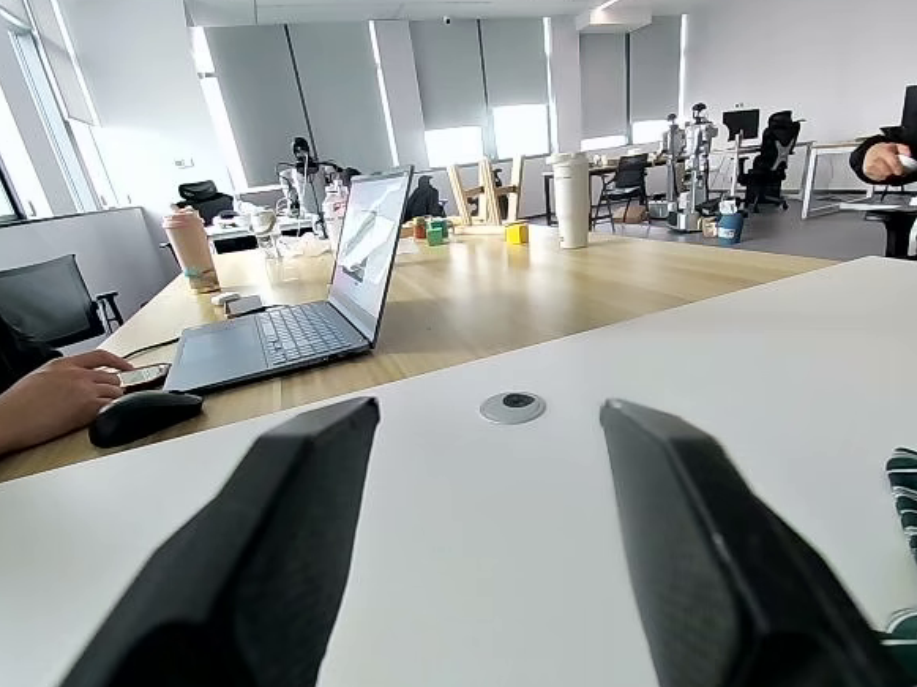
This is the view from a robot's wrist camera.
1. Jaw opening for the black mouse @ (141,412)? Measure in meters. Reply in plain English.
Measured across, the black mouse @ (141,412) comes to 0.043m.
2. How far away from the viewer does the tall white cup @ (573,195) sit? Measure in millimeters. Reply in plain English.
The tall white cup @ (573,195) lies at roughly 1071mm from the camera.
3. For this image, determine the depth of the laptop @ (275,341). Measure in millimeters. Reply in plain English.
In camera coordinates, the laptop @ (275,341) has a depth of 615mm.
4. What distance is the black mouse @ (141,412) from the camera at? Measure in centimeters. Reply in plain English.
Measured from the camera, the black mouse @ (141,412) is 44.6cm away.
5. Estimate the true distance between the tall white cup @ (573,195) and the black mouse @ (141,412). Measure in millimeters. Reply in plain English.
In the real scene, the tall white cup @ (573,195) and the black mouse @ (141,412) are separated by 925mm, point to point.
